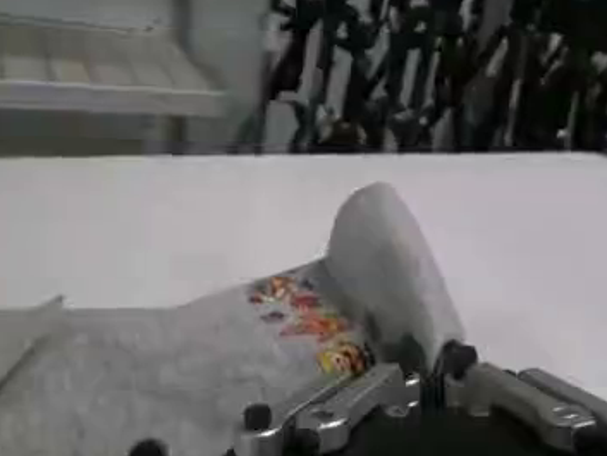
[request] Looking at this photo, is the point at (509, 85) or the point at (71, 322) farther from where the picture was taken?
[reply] The point at (509, 85)
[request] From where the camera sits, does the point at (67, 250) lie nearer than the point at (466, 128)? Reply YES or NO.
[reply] YES
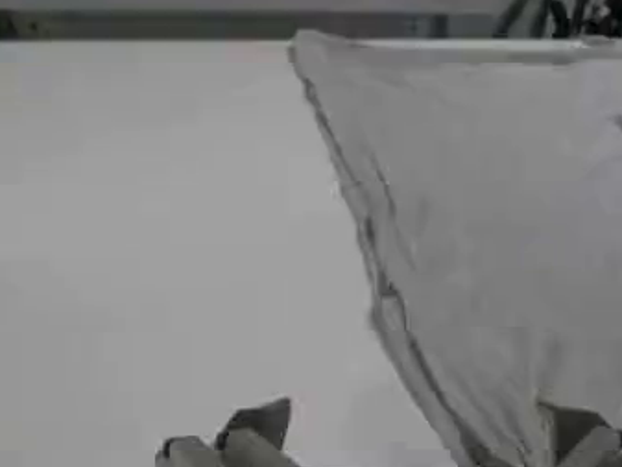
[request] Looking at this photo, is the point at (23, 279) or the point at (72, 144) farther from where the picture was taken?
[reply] The point at (72, 144)
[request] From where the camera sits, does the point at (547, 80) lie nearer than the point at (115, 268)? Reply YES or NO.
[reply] NO
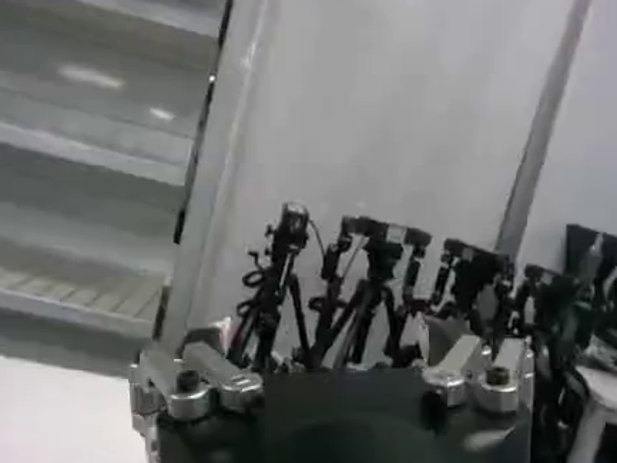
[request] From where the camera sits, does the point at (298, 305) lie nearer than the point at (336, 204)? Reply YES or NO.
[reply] YES
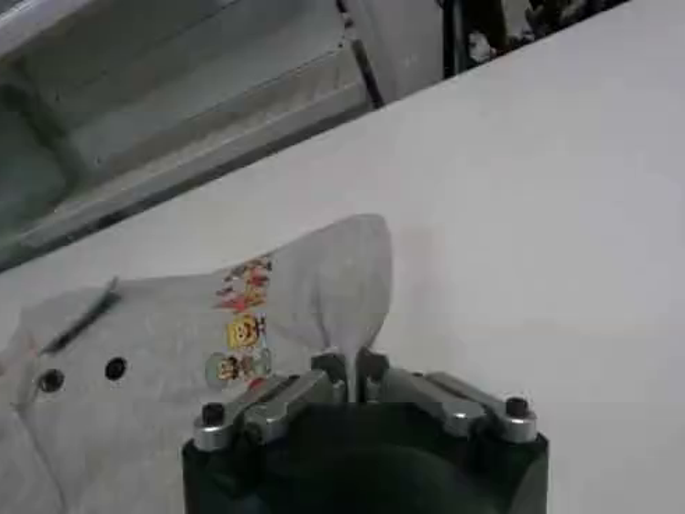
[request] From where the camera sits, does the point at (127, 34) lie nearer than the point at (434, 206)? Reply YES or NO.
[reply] NO
